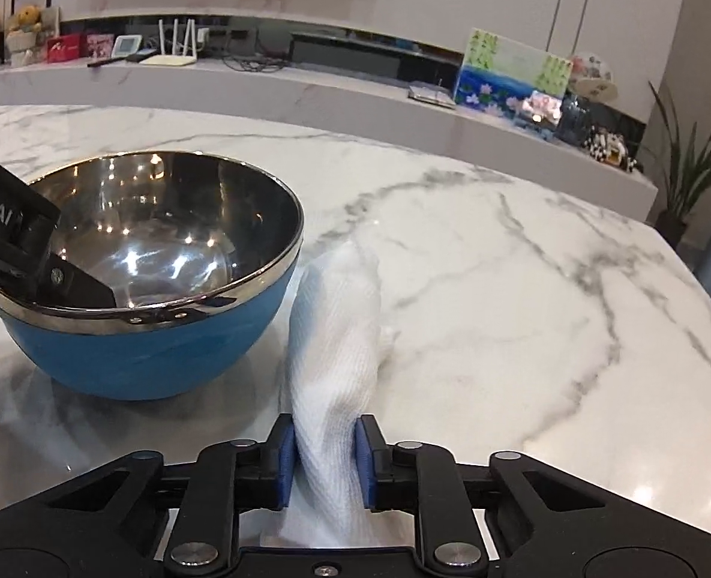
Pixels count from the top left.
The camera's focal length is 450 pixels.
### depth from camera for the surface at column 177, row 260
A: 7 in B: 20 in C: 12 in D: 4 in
A

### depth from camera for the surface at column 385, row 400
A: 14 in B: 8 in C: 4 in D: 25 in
B

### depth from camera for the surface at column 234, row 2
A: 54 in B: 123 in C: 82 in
A

